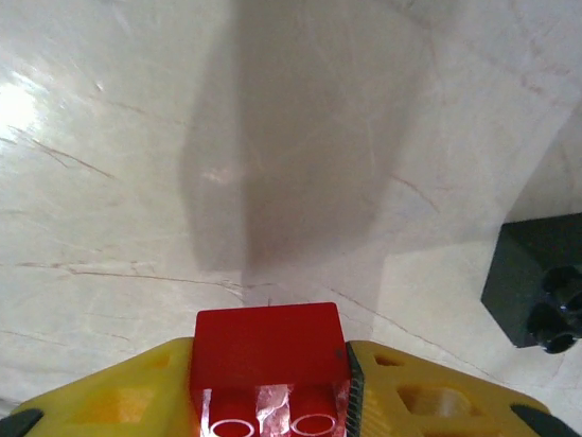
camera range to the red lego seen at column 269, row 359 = 8.4 centimetres
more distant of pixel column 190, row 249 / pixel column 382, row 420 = pixel column 190, row 249
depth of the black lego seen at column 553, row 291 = 10.9 centimetres
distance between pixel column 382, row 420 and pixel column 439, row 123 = 6.7 centimetres
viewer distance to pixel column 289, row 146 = 9.6 centimetres
